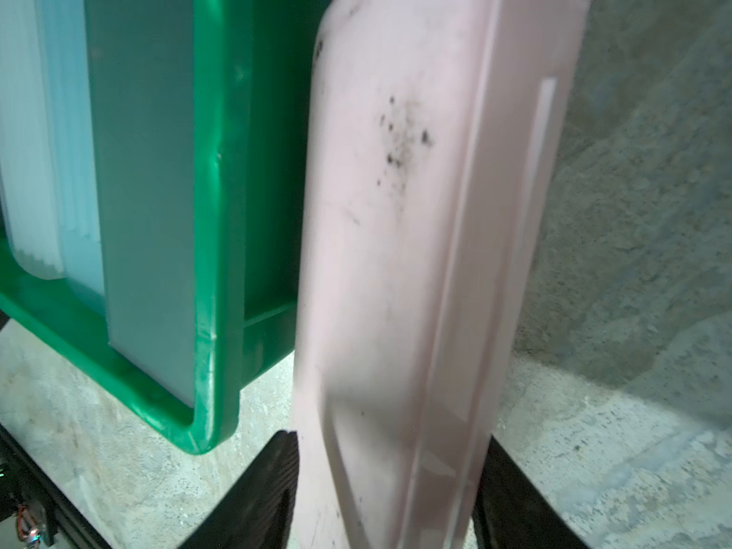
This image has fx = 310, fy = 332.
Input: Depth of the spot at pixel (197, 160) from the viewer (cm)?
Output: 8.3
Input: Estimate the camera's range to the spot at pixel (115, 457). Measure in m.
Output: 0.304
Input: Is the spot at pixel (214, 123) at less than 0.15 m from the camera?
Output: yep
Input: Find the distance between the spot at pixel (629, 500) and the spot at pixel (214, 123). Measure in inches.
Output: 6.9
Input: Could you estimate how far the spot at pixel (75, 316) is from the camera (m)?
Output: 0.160
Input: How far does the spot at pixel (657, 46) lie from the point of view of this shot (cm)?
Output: 8.4
